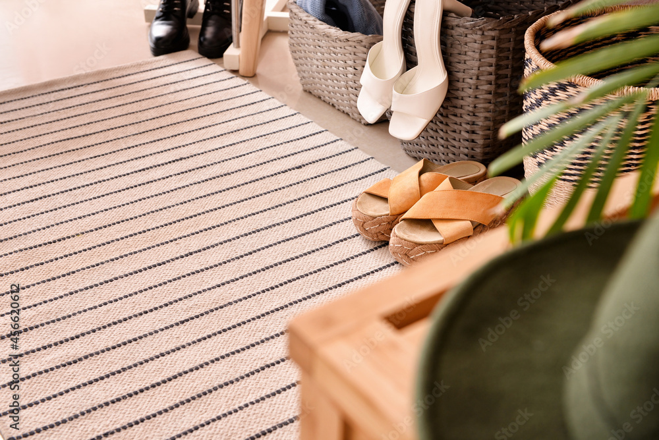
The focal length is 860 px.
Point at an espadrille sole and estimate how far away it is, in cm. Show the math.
Location: (427, 250)
Opposite edges: (393, 255), (516, 205)
Apparent span = √((516 − 393)² + (255 − 205)²) = 133 px
True span ≈ 20.7 cm
Distance = focal length × true span ÷ apparent span = 860 × 20.7 ÷ 133 = 133.8 cm
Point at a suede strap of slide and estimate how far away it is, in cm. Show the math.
Location: (455, 211)
Opposite edges: (402, 216), (496, 207)
Apparent span = √((496 − 402)² + (216 − 207)²) = 94 px
True span ≈ 14.6 cm
Distance = focal length × true span ÷ apparent span = 860 × 14.6 ÷ 94 = 133.6 cm
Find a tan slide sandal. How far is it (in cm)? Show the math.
Location: (405, 194)
Opposite edges: (352, 222), (478, 163)
Apparent span = √((478 − 352)² + (222 − 163)²) = 139 px
True span ≈ 22.7 cm
Distance = focal length × true span ÷ apparent span = 860 × 22.7 ÷ 139 = 140.4 cm
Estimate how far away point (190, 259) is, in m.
1.386
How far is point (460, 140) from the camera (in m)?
1.542
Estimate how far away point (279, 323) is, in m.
1.278
